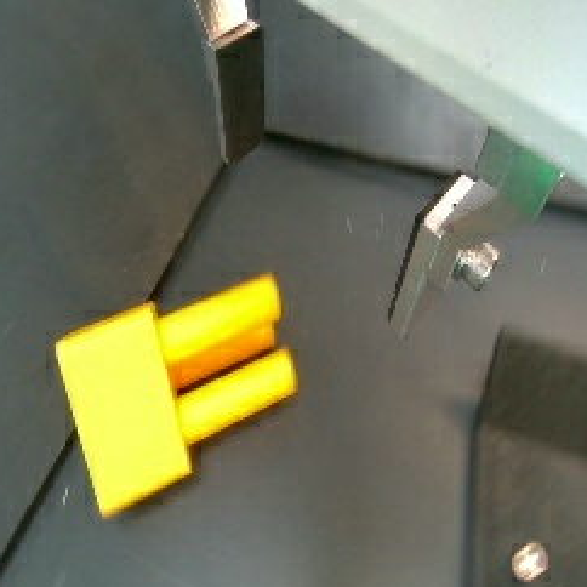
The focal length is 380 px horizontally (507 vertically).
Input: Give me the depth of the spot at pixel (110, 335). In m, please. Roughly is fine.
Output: 0.16 meters.
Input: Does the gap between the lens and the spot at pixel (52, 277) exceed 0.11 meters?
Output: Yep.
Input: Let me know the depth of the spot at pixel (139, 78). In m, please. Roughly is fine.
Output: 0.26 meters.
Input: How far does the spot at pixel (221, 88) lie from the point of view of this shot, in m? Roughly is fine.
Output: 0.15 meters.
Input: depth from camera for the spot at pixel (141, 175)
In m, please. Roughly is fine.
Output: 0.25 meters.
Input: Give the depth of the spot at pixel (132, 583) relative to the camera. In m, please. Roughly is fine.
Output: 0.18 meters.
